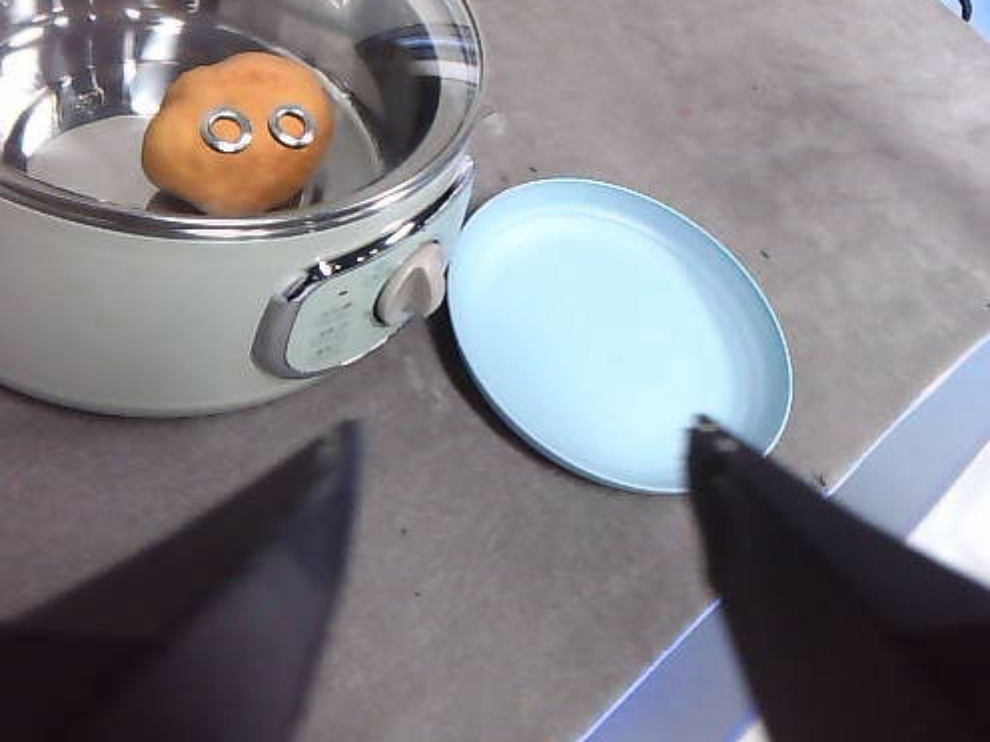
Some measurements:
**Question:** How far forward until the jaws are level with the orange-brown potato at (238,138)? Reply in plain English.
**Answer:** Measured along the approach axis, the fingertips are short of the orange-brown potato at (238,138) by 23.9 cm.

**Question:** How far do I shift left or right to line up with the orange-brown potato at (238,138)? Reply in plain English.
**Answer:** The TCP must translate sideways to align with the orange-brown potato at (238,138), by 11.4 cm left.

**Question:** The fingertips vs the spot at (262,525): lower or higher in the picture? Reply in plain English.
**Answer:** In the picture, the fingertips appear higher than the spot at (262,525).

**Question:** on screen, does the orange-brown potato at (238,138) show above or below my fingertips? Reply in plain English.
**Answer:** In the camera image, the orange-brown potato at (238,138) is above the fingertips.

